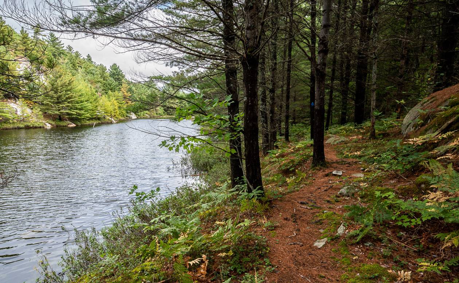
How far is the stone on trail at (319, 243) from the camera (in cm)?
300.4
